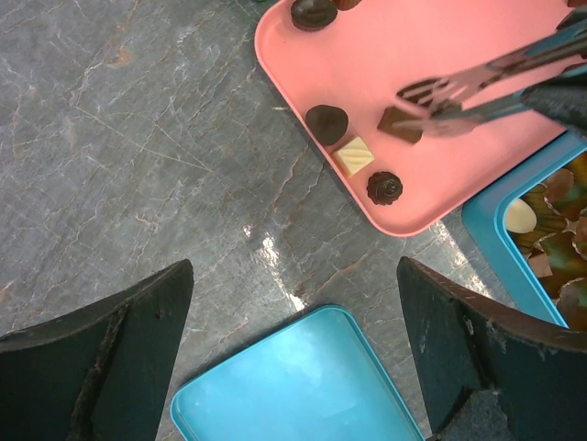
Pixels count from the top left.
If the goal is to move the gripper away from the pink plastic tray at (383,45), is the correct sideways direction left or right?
Left
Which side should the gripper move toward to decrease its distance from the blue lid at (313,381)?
Right
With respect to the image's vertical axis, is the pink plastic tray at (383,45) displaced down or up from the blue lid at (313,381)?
Up
